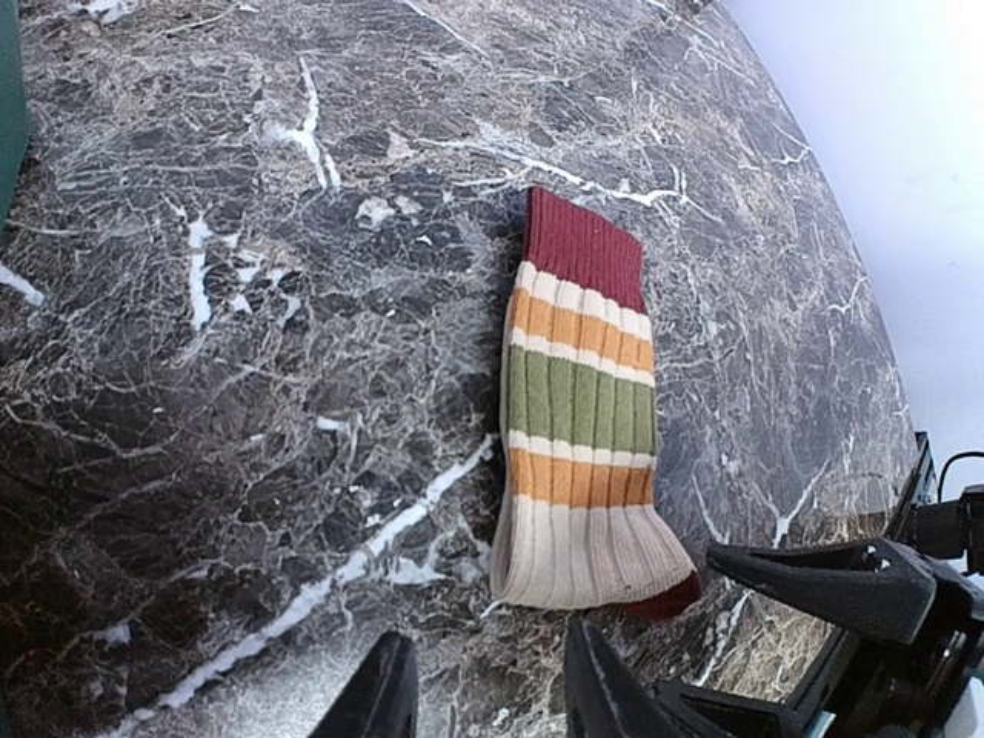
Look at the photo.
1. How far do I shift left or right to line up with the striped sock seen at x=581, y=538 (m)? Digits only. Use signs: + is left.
-0.036
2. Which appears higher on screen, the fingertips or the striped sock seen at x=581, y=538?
the striped sock seen at x=581, y=538
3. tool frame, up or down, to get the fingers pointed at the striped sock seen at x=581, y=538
down
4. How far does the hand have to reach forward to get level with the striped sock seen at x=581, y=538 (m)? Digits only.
0.084
